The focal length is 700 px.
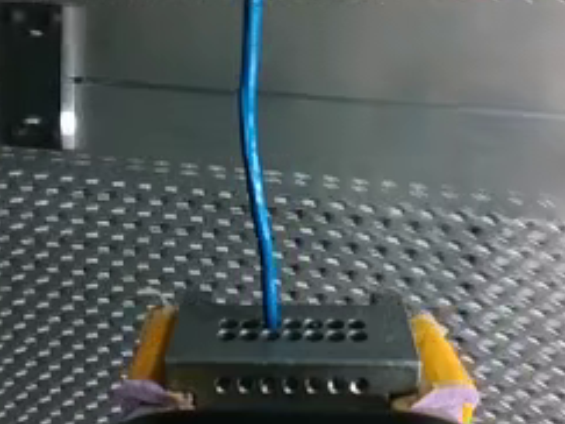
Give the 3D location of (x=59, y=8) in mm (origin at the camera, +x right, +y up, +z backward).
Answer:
(-151, 137, -479)

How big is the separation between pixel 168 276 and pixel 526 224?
253 mm

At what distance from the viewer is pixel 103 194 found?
510mm

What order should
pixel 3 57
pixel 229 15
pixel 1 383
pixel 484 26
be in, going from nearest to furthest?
pixel 484 26 < pixel 229 15 < pixel 3 57 < pixel 1 383

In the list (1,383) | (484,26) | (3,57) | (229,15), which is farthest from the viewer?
(1,383)

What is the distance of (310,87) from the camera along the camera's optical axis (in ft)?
1.52

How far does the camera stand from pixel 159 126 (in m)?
0.49

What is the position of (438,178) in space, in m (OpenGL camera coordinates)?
(0.102, 0.022, -0.460)

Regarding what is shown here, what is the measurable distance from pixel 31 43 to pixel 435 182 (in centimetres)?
29.2

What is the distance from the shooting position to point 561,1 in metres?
0.42

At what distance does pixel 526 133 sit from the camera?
44.3 centimetres

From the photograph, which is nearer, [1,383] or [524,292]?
[524,292]

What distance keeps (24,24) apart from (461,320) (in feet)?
1.19

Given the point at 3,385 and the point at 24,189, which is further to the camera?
the point at 3,385

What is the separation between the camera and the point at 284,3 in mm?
454

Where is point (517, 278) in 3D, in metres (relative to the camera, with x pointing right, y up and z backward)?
(0.157, -0.044, -0.468)

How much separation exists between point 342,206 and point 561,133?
145mm

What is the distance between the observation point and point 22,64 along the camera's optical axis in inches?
19.46

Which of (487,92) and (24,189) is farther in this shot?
(24,189)

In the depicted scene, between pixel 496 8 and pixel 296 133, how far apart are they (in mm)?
146

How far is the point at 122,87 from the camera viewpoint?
0.49 meters

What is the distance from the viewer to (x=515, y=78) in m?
0.44

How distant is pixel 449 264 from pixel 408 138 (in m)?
0.09
